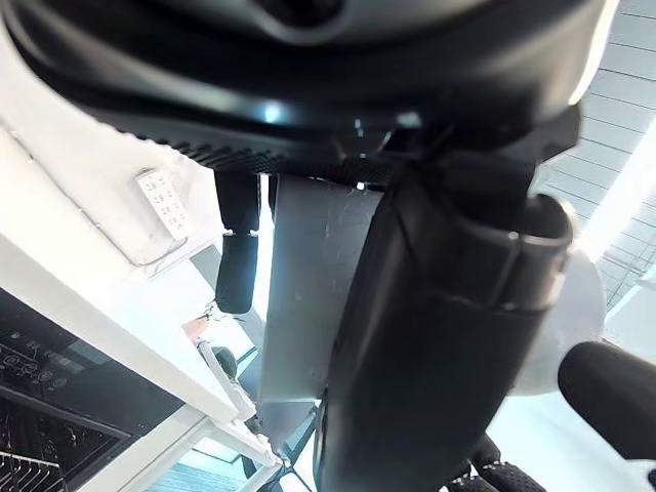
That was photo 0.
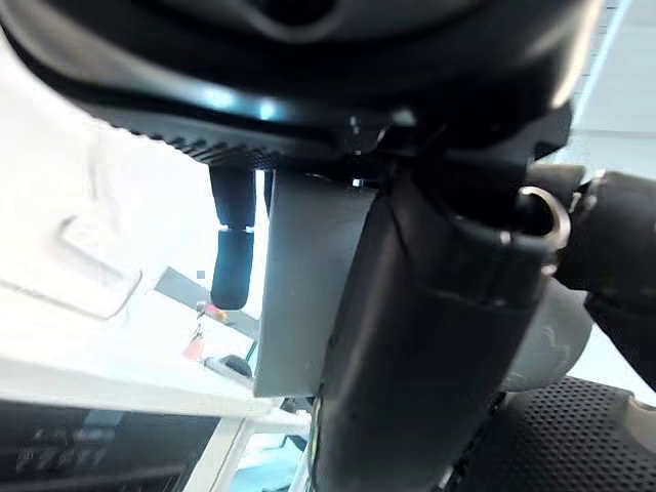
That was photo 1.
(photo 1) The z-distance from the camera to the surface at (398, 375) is 0.063 m.
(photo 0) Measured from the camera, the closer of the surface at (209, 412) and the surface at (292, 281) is the surface at (292, 281).
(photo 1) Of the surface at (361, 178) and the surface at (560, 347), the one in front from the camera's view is the surface at (361, 178).
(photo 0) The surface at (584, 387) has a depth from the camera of 0.089 m.
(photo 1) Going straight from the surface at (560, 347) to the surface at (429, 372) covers 0.078 m.
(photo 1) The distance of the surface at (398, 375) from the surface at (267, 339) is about 0.042 m.
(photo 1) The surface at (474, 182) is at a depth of 0.053 m.
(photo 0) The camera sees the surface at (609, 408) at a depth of 0.083 m.
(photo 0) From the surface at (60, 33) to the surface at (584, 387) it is 0.136 m.
